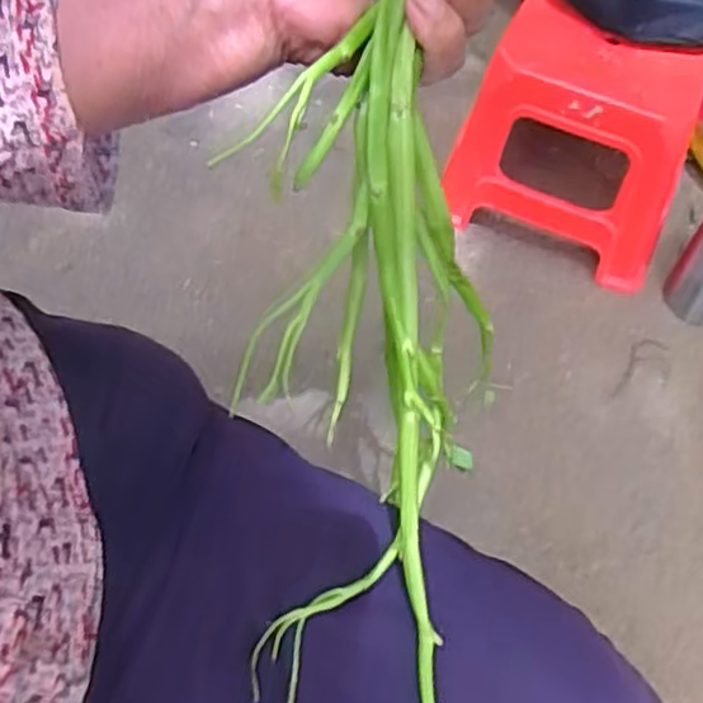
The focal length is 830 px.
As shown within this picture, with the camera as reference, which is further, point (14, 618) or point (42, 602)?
point (42, 602)

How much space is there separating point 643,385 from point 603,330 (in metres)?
0.079

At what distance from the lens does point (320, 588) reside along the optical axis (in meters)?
0.395

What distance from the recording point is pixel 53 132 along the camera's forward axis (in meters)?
0.334

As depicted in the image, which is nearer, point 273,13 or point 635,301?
point 273,13

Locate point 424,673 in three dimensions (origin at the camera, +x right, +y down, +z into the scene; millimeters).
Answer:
(32, 138, 371)

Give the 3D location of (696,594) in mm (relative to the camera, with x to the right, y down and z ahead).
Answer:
(340, 237, 829)

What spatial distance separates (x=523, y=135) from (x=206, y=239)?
44.1cm

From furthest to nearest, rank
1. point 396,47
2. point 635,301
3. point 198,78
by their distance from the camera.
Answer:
point 635,301
point 198,78
point 396,47

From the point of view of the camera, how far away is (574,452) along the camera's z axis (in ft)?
2.966

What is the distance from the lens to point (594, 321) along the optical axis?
0.987 meters

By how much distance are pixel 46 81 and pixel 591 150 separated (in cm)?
90.7

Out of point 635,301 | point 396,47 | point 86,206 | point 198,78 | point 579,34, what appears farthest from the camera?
point 635,301

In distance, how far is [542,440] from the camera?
90.7 cm

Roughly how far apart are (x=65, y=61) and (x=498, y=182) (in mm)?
714

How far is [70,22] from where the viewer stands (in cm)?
32.0

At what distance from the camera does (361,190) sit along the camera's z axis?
312mm

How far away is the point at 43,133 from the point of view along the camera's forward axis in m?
0.334

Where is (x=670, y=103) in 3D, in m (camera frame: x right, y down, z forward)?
(0.331, -0.257, 0.826)

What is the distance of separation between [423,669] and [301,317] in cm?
17.0

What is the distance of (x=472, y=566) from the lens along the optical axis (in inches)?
16.40

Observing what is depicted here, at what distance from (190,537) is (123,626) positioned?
0.162ft

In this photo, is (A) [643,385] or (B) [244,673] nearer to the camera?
(B) [244,673]
